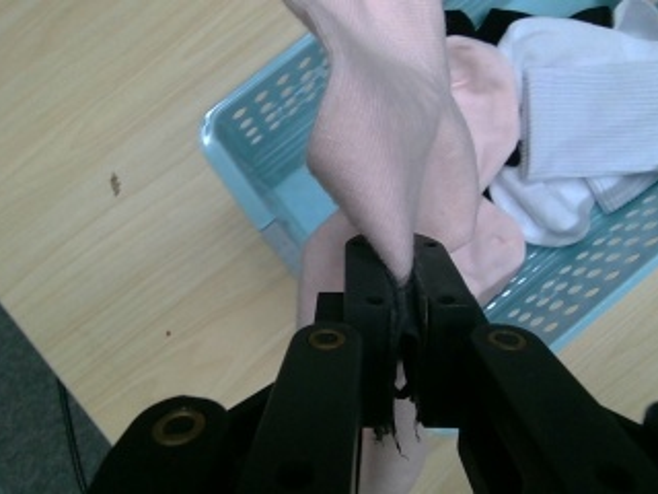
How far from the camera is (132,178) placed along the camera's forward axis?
0.316m

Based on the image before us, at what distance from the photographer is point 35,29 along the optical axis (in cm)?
31.8

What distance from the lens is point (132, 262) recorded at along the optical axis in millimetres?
315

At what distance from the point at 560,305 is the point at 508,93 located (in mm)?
134

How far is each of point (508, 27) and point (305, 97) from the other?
0.137 metres

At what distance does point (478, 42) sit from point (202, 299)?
245mm

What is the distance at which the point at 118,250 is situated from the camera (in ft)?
1.034

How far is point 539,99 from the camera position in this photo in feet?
0.917

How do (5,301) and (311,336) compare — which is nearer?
(311,336)

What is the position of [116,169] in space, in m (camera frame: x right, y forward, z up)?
(-0.147, 0.316, 0.053)

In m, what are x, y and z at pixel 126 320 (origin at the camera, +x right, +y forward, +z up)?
(-0.139, 0.314, -0.050)

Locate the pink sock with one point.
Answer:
[383,132]

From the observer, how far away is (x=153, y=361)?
12.34 inches

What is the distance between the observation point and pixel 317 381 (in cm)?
6.3

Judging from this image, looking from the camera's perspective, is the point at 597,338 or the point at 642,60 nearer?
the point at 642,60

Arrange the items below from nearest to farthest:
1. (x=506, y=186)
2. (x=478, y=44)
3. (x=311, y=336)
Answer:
(x=311, y=336) < (x=478, y=44) < (x=506, y=186)

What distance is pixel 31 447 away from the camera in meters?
0.940

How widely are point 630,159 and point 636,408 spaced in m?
0.178
